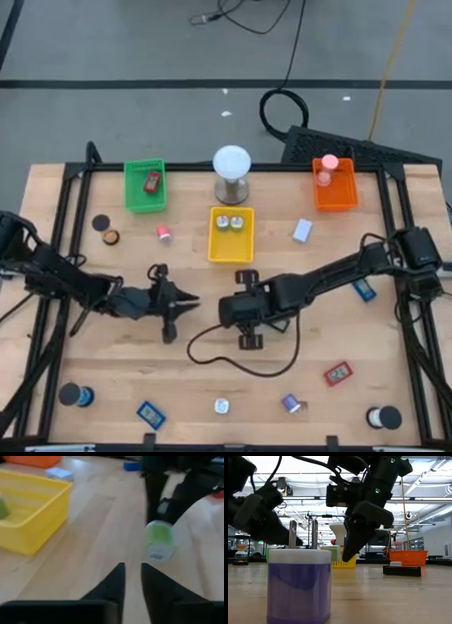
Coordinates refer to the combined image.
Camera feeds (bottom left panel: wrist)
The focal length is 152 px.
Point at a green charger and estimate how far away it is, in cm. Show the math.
Location: (159, 540)
Endpoints: (146, 542), (174, 541)
Apparent size = √((174 − 146)² + (542 − 541)²) = 28 px
Real size ≈ 2.9 cm
Depth = focal length × real size / apparent size = 152 × 2.9 / 28 = 15.7 cm
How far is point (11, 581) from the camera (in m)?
0.159
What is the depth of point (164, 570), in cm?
18.6
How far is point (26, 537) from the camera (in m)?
0.159
